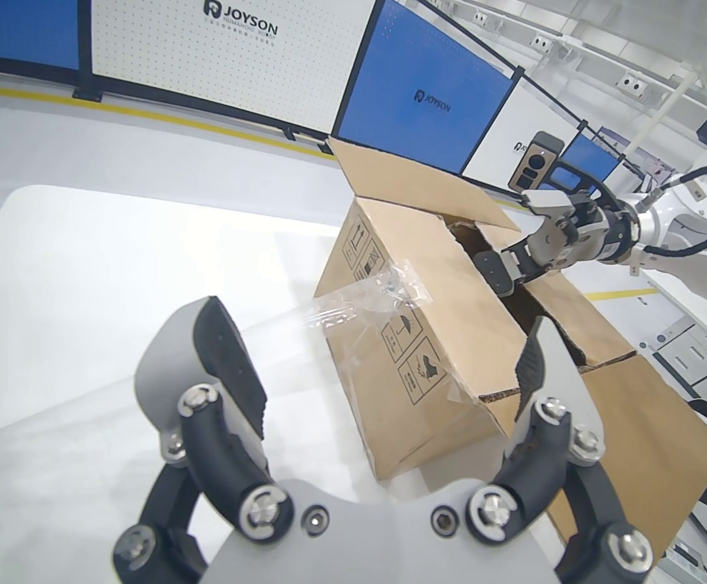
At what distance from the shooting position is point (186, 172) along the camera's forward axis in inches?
63.17

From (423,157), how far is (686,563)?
3.003m

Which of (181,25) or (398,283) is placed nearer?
(398,283)

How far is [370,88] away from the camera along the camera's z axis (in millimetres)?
2204

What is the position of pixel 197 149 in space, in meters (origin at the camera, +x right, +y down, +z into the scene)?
(-0.868, -0.790, 1.775)

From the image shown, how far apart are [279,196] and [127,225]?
145.0cm

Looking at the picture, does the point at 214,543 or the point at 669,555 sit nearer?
the point at 214,543

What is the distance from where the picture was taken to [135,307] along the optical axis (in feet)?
1.075

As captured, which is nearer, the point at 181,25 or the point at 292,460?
the point at 292,460

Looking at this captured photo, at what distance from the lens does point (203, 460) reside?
68mm

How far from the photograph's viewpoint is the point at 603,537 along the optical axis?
0.054 meters

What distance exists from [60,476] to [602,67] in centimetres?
711.2

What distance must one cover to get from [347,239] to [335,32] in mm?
2187

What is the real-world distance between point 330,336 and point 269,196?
1.535m

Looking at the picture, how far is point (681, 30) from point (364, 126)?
5.365 meters

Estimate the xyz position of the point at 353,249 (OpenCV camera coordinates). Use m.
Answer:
(0.001, -0.044, 0.321)

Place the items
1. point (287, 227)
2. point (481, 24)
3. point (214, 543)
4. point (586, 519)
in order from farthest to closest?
point (481, 24), point (287, 227), point (214, 543), point (586, 519)

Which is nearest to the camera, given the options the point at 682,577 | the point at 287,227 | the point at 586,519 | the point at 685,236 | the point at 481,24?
the point at 586,519

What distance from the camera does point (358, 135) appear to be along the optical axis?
2.440 m

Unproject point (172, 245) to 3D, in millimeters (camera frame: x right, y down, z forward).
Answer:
(-228, -59, 402)

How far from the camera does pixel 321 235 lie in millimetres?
537

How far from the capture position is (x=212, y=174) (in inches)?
65.72

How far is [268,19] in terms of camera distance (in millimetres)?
1742
